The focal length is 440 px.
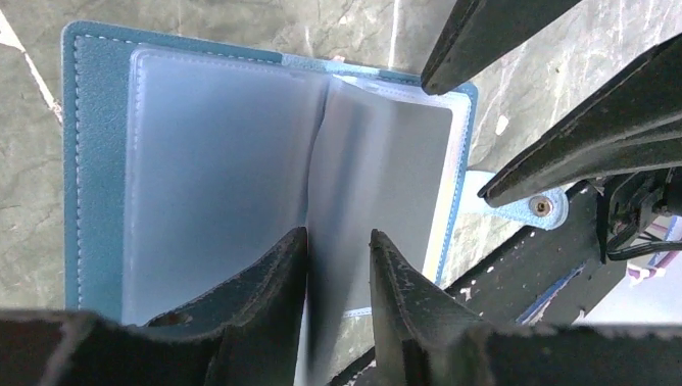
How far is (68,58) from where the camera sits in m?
0.113

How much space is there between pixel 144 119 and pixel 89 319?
0.102 m

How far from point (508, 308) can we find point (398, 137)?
16.9 centimetres

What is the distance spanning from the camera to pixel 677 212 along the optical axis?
1.108ft

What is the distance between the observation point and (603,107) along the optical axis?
0.093 meters

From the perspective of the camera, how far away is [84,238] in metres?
0.127

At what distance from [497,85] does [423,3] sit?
0.063 metres

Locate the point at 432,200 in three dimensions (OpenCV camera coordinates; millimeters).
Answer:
(41, 3, 196)

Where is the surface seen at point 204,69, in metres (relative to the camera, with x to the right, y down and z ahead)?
(-0.040, -0.036, 0.130)

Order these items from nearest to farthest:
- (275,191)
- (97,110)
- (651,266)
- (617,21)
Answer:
(97,110), (275,191), (617,21), (651,266)

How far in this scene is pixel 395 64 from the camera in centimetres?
17.2

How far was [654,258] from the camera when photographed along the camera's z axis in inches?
15.75

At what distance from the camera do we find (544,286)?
0.977 feet

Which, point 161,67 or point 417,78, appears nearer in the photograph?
point 161,67

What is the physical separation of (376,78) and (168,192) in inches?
3.32

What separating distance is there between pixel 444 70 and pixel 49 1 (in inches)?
4.28

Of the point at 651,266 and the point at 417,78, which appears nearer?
the point at 417,78

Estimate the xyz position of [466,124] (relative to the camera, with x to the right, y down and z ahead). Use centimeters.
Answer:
(5.6, -3.1, 19.6)

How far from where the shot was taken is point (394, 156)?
17.2 cm

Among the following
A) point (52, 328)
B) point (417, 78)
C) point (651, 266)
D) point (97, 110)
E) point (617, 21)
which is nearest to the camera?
point (52, 328)

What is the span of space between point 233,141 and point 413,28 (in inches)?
3.34

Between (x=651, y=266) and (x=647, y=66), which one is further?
(x=651, y=266)

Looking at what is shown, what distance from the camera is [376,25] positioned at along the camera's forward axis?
161mm
